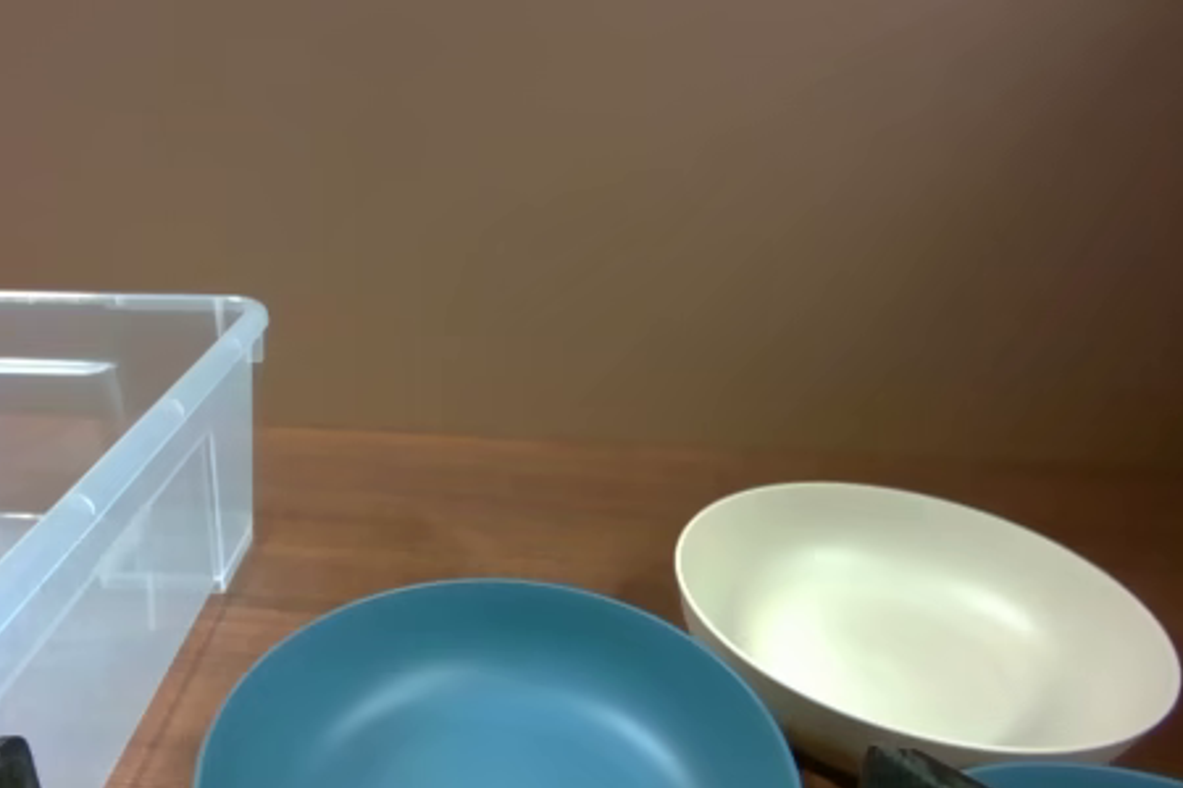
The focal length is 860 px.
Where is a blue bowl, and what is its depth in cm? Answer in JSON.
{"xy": [498, 773], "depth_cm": 32.9}
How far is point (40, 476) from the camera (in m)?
0.47
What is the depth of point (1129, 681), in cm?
31.9
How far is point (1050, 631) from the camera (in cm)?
38.3
